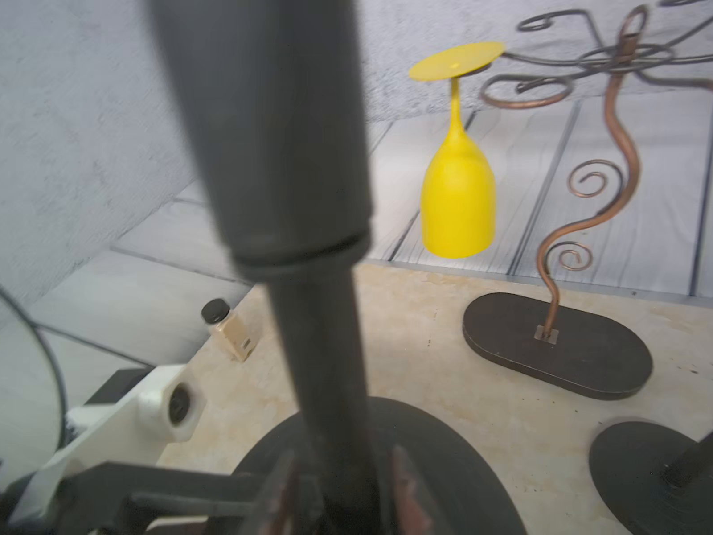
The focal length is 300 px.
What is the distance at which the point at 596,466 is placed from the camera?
308 millimetres

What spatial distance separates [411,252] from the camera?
63.0cm

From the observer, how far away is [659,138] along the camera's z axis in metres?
0.38

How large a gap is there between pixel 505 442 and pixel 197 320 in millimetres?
530

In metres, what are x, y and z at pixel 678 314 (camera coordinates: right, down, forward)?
(0.441, 0.060, 0.425)

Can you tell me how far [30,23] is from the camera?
341 millimetres

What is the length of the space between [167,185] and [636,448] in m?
0.70

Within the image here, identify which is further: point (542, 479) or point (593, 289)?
point (593, 289)

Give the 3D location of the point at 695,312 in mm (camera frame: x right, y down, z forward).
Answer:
(461, 57, 422)

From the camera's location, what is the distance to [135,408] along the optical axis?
0.466 ft

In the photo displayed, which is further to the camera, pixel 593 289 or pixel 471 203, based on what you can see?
pixel 593 289

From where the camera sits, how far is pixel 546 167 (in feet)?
1.47

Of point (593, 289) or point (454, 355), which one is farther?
point (593, 289)

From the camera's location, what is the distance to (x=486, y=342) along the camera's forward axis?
42.6cm

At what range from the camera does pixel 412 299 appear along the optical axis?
21.24 inches

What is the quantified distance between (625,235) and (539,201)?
0.12m

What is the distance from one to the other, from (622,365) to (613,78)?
0.30 m
